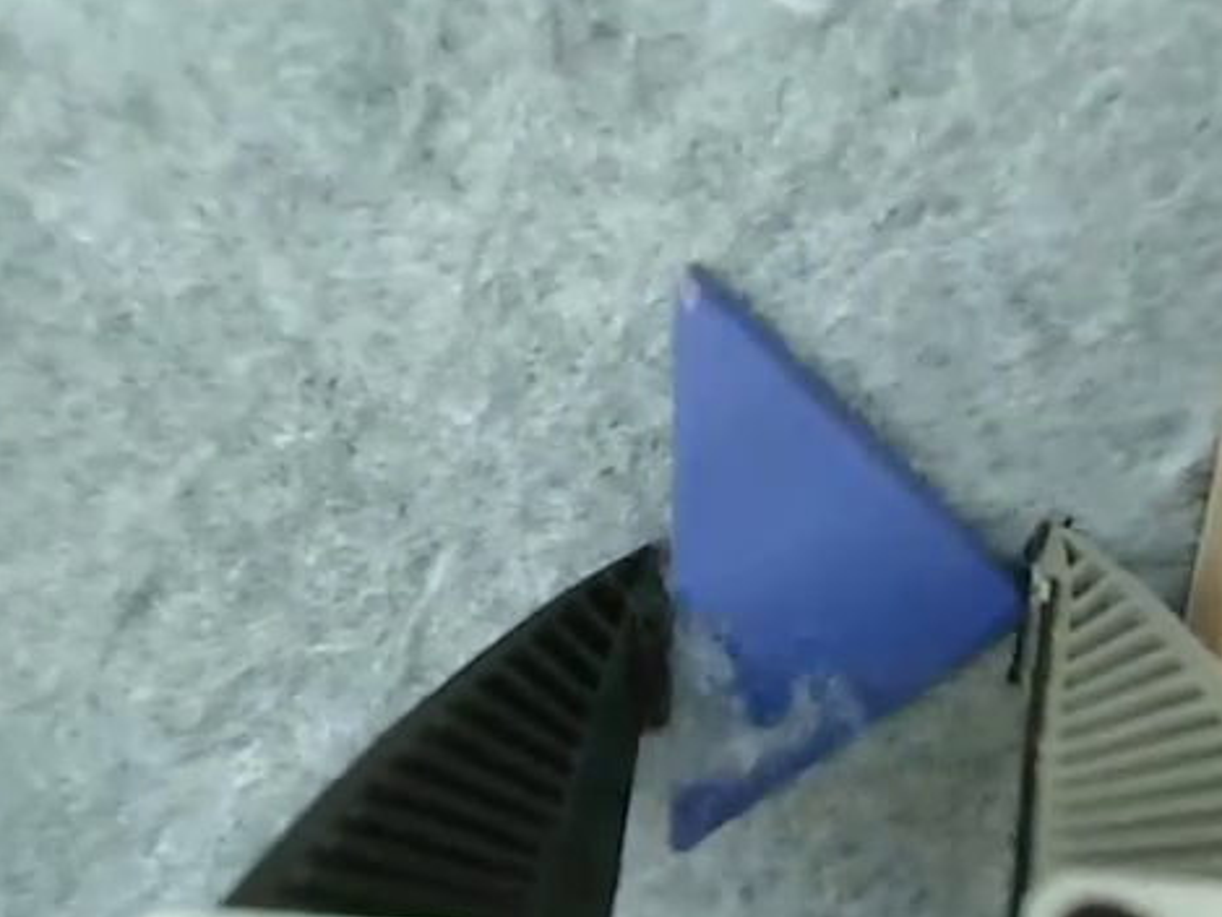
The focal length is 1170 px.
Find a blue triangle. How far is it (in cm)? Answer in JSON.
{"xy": [835, 592], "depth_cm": 11.5}
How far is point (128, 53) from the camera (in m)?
0.09
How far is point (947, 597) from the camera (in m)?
0.12
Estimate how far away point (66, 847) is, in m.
0.13
